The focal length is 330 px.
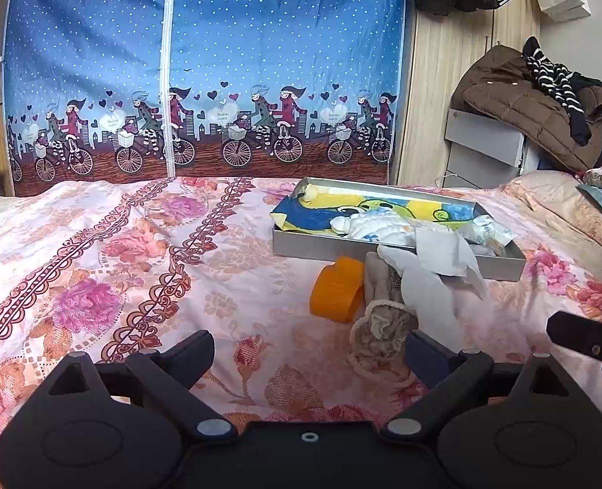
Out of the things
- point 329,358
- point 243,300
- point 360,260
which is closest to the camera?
point 329,358

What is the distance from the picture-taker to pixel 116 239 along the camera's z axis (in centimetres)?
41.6

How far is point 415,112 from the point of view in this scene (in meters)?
1.14

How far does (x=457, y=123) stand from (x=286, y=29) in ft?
2.33

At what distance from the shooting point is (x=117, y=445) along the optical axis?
0.147 ft

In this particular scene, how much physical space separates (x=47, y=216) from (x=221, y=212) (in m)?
0.35

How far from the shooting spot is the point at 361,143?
3.844 ft

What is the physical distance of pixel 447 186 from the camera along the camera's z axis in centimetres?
124.5

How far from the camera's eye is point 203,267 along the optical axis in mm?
383

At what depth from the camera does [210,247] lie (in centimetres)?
43.2

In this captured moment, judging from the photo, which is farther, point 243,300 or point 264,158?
point 264,158

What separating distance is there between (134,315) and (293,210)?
300 millimetres

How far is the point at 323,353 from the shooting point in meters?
0.28

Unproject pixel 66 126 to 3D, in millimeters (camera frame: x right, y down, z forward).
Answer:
(-844, -428, 882)

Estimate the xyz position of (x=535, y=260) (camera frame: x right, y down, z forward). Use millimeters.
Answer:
(382, 24, 429)

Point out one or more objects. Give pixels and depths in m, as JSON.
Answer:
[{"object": "white cloth", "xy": [432, 274], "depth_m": 0.321}, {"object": "bed", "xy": [110, 269], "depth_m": 0.351}, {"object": "beige drawstring pouch", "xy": [382, 330], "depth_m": 0.264}, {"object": "brown coat", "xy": [528, 113], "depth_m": 0.741}, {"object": "shallow grey tray", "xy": [306, 245], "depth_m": 0.420}]

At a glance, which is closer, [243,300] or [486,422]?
[486,422]

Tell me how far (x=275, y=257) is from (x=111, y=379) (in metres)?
0.34
